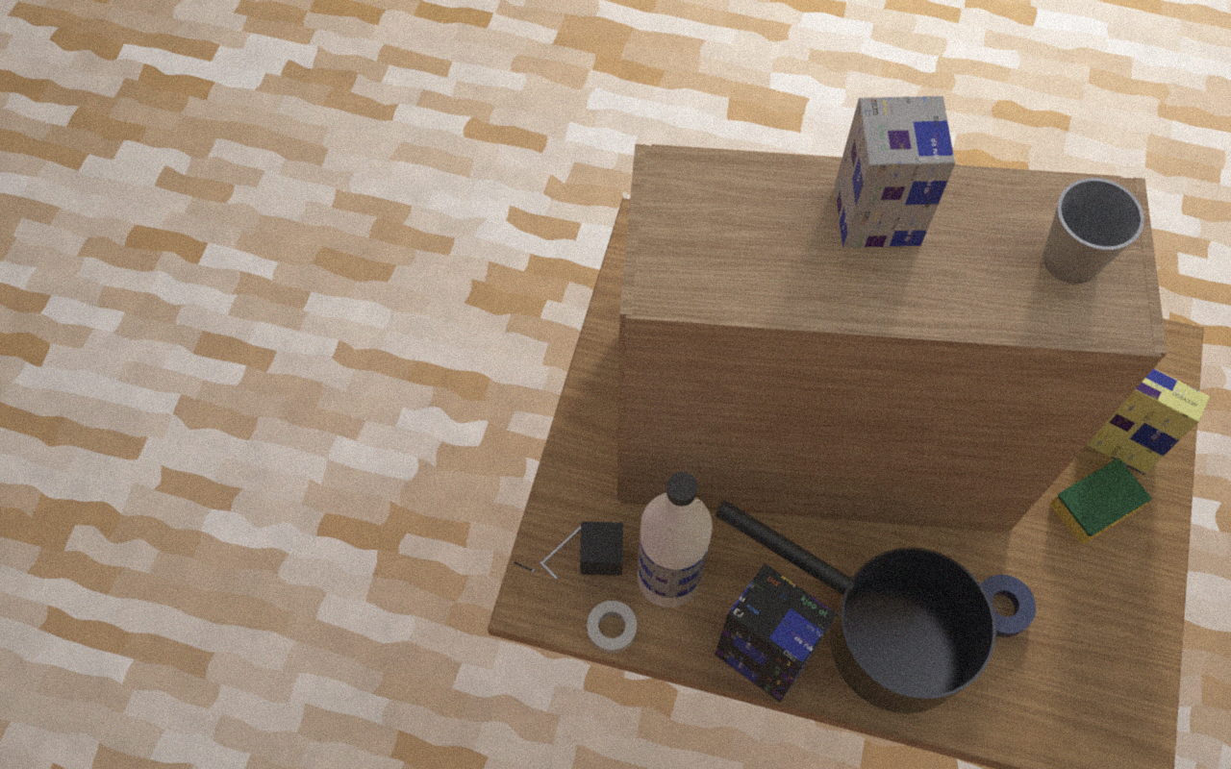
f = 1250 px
Q: Depth reading at the cube near (601,548), in m? Answer in JSON.
A: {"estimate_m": 1.46}
Q: Depth reading at point (874,651), in m? Answer in JSON.
A: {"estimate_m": 1.46}
Q: Depth reading at point (314,687), in m? Answer in JSON.
A: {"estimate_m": 2.08}
Q: Depth reading at the box near (893,170), in m? Answer in JSON.
A: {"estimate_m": 1.04}
Q: Depth reading at point (35,644), in m? Answer in JSON.
A: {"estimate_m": 2.11}
Q: Depth reading at the cup near (1095,224), in m? Answer in JSON.
A: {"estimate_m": 1.12}
